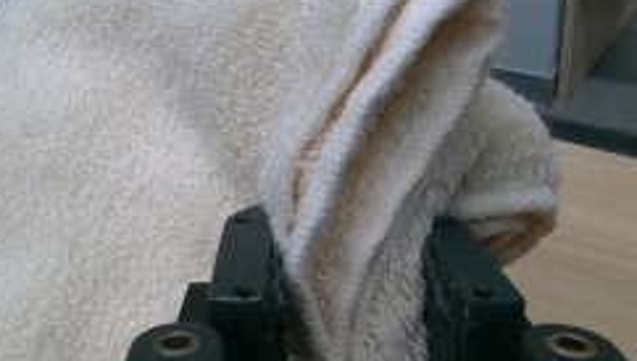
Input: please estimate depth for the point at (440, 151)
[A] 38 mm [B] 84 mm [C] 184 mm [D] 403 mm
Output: B
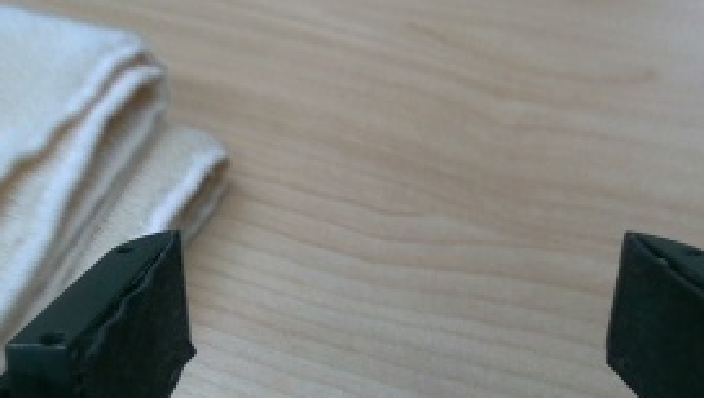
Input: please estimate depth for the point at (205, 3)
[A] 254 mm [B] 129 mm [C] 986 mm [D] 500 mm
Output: A
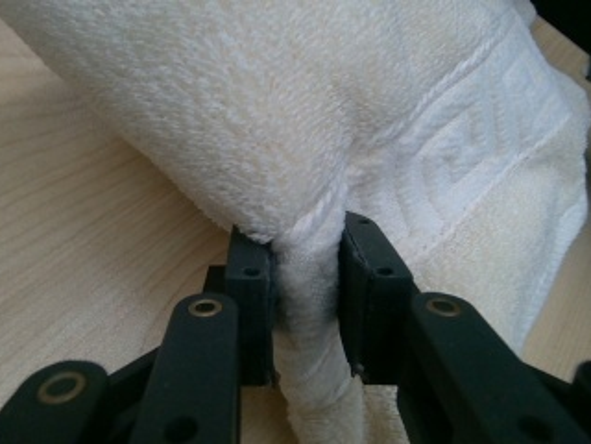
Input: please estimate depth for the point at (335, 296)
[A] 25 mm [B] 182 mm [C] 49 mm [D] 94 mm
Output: D
